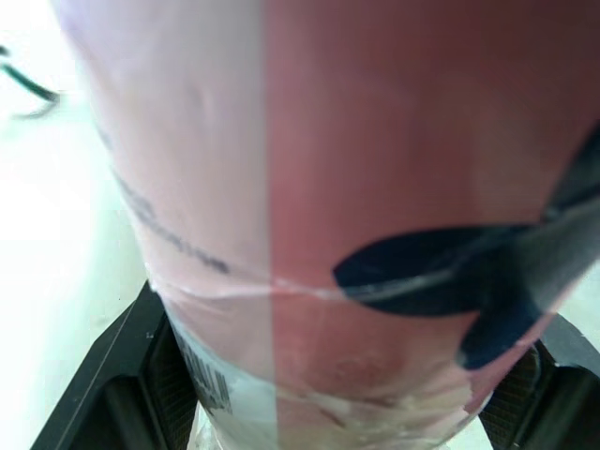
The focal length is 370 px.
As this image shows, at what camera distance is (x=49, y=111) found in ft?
0.67

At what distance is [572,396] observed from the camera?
6.0 centimetres

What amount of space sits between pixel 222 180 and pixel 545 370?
0.06 metres

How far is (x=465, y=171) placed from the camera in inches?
2.04

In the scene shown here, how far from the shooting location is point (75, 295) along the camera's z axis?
0.471 feet

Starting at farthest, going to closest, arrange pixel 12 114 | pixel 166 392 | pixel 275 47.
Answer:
pixel 12 114
pixel 166 392
pixel 275 47

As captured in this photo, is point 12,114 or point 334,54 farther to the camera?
point 12,114

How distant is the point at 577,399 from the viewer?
0.06 meters

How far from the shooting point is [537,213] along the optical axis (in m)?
0.06

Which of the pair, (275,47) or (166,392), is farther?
(166,392)

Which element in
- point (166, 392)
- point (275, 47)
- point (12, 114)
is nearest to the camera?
point (275, 47)

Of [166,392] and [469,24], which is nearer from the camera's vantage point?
[469,24]

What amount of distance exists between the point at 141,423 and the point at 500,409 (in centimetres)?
6.7

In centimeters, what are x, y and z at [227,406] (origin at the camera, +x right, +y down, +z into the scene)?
(-1.3, 3.3, 6.5)

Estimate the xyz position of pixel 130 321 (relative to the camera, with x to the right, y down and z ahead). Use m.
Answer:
(-0.031, 0.018, 0.067)

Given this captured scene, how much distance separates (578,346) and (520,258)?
0.062 feet

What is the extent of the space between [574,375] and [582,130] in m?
0.04

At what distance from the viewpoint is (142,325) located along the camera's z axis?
0.07 metres

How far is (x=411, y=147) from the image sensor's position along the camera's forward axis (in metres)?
0.05

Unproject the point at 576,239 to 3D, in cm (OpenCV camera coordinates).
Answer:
(6.5, 0.3, 8.6)

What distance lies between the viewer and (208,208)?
5.4cm

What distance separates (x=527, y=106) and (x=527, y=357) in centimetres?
4.2
